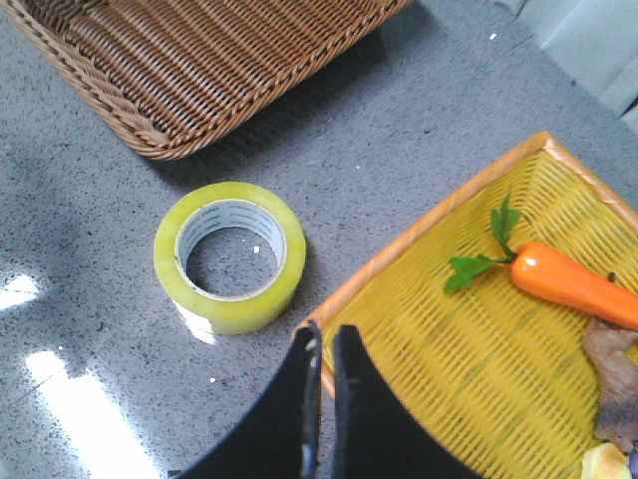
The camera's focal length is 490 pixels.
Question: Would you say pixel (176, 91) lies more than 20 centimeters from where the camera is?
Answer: Yes.

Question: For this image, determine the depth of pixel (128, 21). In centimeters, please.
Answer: About 46.8 centimeters.

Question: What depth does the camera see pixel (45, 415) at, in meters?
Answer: About 0.341 meters.

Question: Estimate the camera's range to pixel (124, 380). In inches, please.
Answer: About 14.1 inches.

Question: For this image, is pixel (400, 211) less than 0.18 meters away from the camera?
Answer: No.

